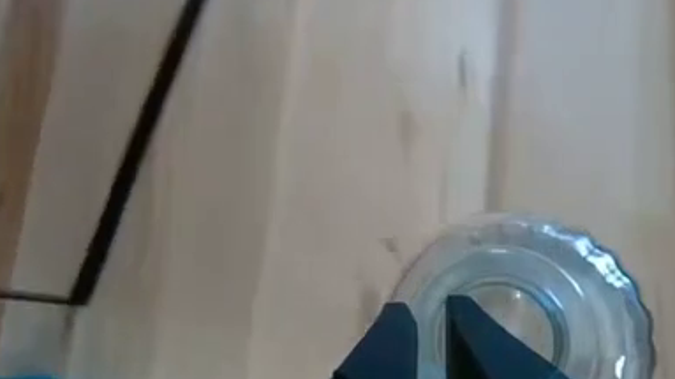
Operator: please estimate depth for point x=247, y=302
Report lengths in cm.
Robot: 19.8 cm
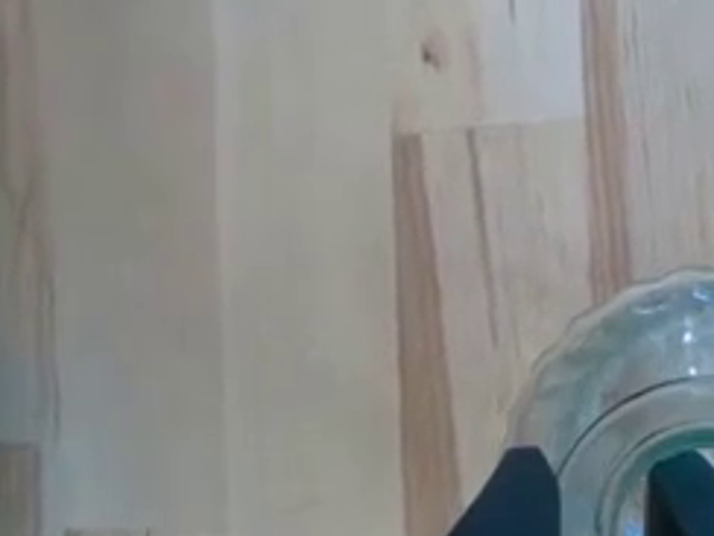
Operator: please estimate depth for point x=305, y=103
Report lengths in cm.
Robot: 21.3 cm
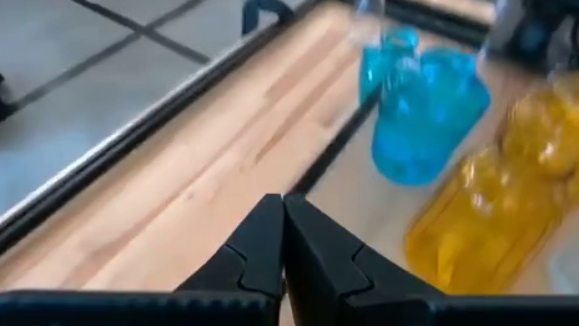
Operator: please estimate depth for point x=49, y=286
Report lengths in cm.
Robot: 38.5 cm
